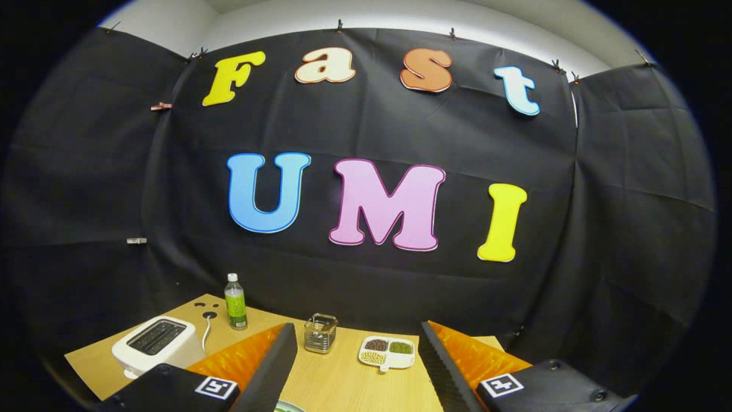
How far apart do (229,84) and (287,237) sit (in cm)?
79.7

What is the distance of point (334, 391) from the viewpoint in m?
0.406

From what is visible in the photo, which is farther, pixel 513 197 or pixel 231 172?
pixel 231 172

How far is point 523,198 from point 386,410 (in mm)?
837

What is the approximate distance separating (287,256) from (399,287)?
401mm

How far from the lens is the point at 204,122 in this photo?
32.92 inches

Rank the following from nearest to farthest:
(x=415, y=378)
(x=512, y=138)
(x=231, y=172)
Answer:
(x=415, y=378) → (x=512, y=138) → (x=231, y=172)

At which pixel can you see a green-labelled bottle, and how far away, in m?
(236, 300), 0.624 m

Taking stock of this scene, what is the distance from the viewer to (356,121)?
2.575ft

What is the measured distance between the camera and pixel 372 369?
50.4 centimetres

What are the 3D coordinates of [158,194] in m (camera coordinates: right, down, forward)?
(-0.933, -0.090, 0.838)

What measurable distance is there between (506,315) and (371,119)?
0.960 meters

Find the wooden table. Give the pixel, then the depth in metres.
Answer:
(340,394), 0.398 metres

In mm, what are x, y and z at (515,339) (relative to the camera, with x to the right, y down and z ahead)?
(658, 640, 781)

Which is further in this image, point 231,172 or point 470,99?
point 231,172

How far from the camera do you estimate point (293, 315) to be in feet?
2.681

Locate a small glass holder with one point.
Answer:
(320,334)

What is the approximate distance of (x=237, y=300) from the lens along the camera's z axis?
2.056ft

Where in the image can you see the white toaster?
[154, 342]

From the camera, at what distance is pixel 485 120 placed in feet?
2.460

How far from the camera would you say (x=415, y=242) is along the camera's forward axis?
0.775 metres
